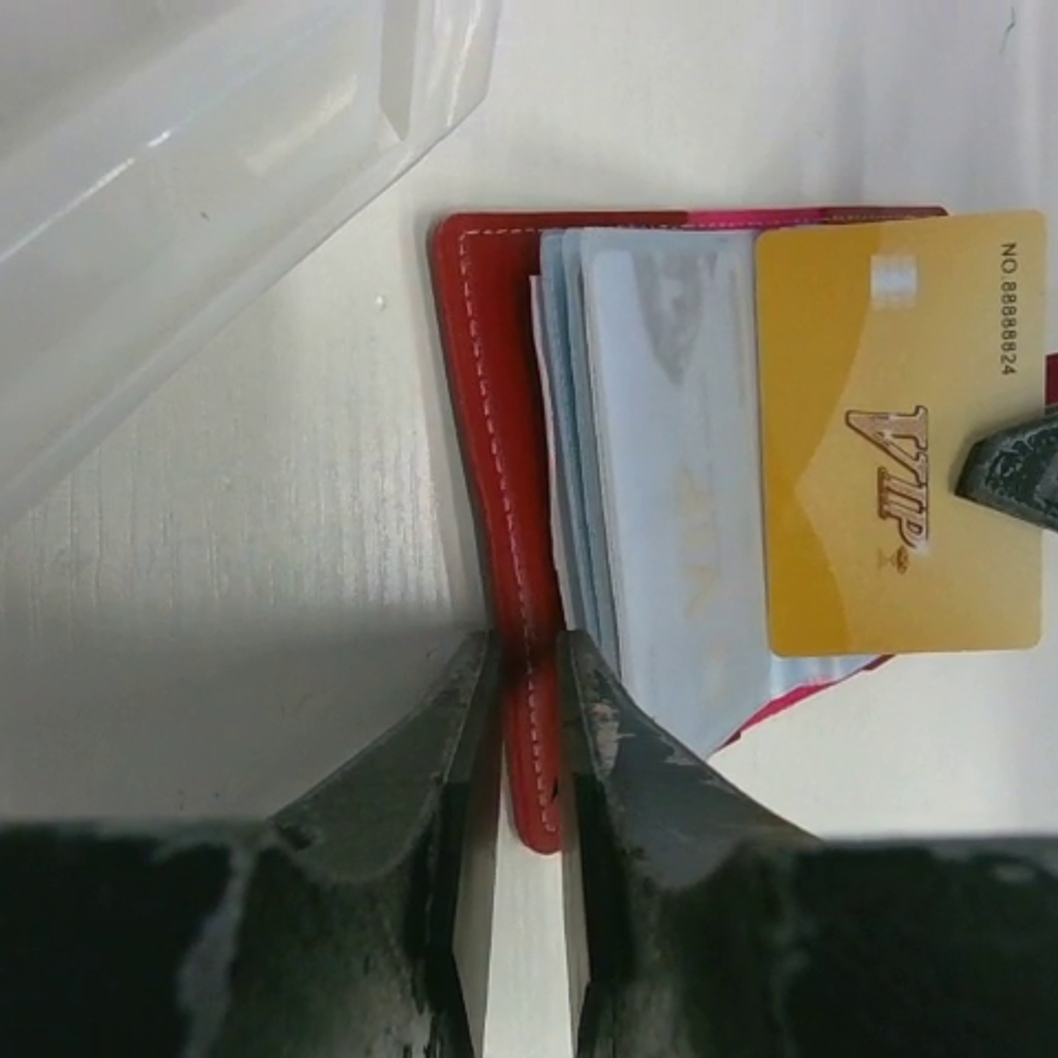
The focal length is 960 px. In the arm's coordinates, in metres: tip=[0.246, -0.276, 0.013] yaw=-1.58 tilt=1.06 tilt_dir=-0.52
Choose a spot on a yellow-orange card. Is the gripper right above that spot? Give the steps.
Yellow-orange card: at (898, 303)
Where the gripper would land: (502, 646)
Error right in the picture ≈ 0.070 m
Error up in the picture ≈ 0.060 m
Picture right, in the arm's axes = (cos(yaw), sin(yaw)) = (cos(-1.58), sin(-1.58)) = (-0.009, -1.000)
Picture up, in the arm's axes = (-sin(yaw), cos(yaw)) = (1.000, -0.009)
Move = error right × picture right + error up × picture up = 0.070 × (-0.009, -1.000) + 0.060 × (1.000, -0.009) = (0.059, -0.071) m
Target = tip + move = (0.246, -0.276) + (0.059, -0.071) = (0.305, -0.347) m
Length of the move = √(0.059² + (-0.071)²) = 0.092 m
Lined up (within 0.02 m)? 0.092 ≥ 0.02, so no
